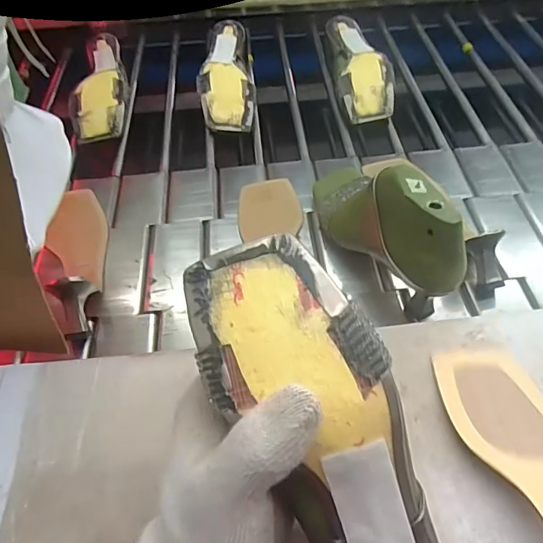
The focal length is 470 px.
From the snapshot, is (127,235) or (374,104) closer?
(127,235)

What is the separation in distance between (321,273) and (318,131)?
0.795 meters

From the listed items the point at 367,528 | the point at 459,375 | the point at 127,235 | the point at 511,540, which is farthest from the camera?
the point at 127,235

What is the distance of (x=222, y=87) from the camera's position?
673 mm

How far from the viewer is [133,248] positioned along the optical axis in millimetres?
544

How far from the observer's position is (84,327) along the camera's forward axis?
0.457 meters

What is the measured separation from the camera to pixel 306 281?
0.757 feet

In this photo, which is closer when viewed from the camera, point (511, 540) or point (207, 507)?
point (207, 507)

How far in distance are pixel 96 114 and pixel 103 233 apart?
20.4cm

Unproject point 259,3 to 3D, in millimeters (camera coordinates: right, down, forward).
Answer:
(-21, -494, 873)

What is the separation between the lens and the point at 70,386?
37.8 centimetres

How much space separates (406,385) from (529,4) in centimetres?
88.8

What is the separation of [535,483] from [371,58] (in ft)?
1.962

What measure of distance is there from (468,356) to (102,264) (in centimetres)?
38.3

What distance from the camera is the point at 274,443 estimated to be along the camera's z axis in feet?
0.623

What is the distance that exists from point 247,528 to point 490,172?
1.824ft

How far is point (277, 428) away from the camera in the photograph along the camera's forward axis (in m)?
0.191

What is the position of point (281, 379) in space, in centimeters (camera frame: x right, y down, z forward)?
(0.4, 4.9, 21.5)

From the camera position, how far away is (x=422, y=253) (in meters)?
0.405

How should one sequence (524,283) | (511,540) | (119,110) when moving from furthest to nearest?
(119,110), (524,283), (511,540)

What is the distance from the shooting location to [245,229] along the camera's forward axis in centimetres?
55.2

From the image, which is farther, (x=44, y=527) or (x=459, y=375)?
(x=459, y=375)

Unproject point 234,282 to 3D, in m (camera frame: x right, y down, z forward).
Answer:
(-0.018, 0.005, 0.236)
